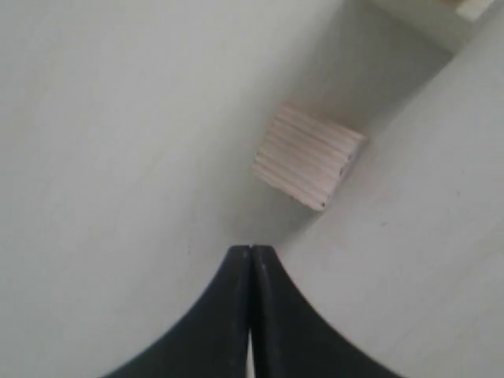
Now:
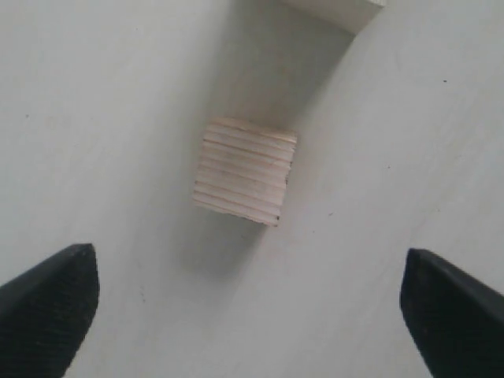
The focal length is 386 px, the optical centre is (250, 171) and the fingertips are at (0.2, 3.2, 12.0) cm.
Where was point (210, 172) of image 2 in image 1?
[273, 147]
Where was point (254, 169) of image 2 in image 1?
[313, 153]
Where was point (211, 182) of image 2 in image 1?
[271, 156]
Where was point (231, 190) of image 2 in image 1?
[287, 168]
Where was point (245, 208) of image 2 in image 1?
[295, 187]
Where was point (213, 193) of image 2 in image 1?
[270, 166]
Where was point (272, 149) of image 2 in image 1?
[336, 139]
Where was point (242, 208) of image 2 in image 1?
[292, 187]
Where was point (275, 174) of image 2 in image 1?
[331, 163]
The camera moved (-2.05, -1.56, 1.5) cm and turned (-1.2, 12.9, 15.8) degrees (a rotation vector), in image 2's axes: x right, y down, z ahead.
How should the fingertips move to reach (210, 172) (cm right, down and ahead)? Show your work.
Same point in image 1: (273, 147)
Lens distortion: small
Without the rotation = (273, 147) rotated by (1.2, -12.9, -15.8) degrees = (178, 145)
Parallax in x = 178 - 210 = -32 px
Pixels from centre = 178 - 250 = -72 px
Depth = (focal length × move right - pixels from centre × move ahead) / parallax = (386 × (-2.05) - (-72) × 1.5) / (-32) = (-791.3 - (-108)) / (-32) = -683.3 / (-32) = 21.4 cm
Right of the camera = (x - centre x) × depth / focal length = (210 - 250) × 21.4 / 386 = -2.2 cm
Down from the camera = (y - centre y) × depth / focal length = (172 - 171) × 21.4 / 386 = 0.1 cm
From the fingertips = (right, down, depth) - fingertips = (-2.2, 0.1, 21.4) - (0.2, 3.2, 12.0) = (-2.4, -3.1, 9.4) cm
Between the fingers? no
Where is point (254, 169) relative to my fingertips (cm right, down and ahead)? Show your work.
Same point in image 1: (313, 153)
Lens distortion: small
Without the rotation = (313, 153) rotated by (1.2, -12.9, -15.8) degrees = (218, 141)
Parallax in x = 218 - 254 = -36 px
Pixels from centre = 218 - 250 = -32 px
Depth = (focal length × move right - pixels from centre × move ahead) / parallax = (386 × (-2.05) - (-32) × 1.5) / (-36) = (-791.3 - (-48)) / (-36) = -743.3 / (-36) = 20.6 cm
Right of the camera = (x - centre x) × depth / focal length = (254 - 250) × 20.6 / 386 = 0.2 cm
Down from the camera = (y - centre y) × depth / focal length = (169 - 171) × 20.6 / 386 = -0.1 cm
From the fingertips = (right, down, depth) - fingertips = (0.2, -0.1, 20.6) - (0.2, 3.2, 12.0) = (0.0, -3.3, 8.6) cm
Between the fingers? no
